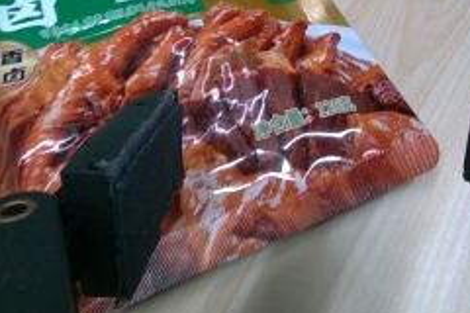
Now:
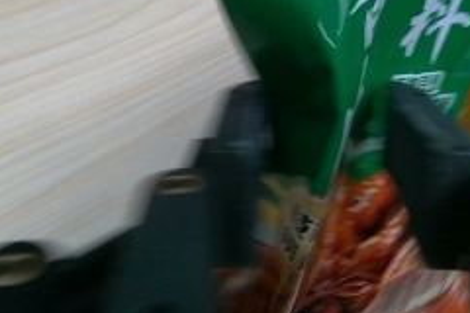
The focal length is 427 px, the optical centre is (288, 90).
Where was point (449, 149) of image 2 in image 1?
on the gripper
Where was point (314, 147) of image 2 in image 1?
moved
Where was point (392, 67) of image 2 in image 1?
moved
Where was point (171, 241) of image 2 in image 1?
on the gripper
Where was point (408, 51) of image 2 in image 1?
moved
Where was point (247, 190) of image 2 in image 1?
on the gripper
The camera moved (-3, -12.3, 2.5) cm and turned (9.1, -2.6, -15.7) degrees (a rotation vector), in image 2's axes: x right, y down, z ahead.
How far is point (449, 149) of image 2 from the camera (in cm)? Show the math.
Same point in image 1: it moves with the camera, so can't triangulate
Estimated depth ~ 7.2 cm
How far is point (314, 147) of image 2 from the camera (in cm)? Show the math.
Same point in image 1: it moved, so can't triangulate
Estimated depth ~ 8.9 cm
